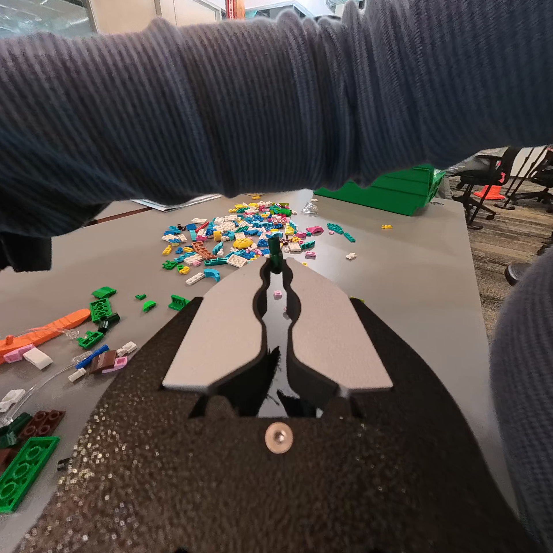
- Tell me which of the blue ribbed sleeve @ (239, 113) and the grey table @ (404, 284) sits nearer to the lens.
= blue ribbed sleeve
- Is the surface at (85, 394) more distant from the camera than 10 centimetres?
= yes
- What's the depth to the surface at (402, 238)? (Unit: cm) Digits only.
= 43.3
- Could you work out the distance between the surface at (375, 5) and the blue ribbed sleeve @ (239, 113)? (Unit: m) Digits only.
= 0.092
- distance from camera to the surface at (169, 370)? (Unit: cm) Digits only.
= 6.7
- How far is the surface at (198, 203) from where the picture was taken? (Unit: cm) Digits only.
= 54.0
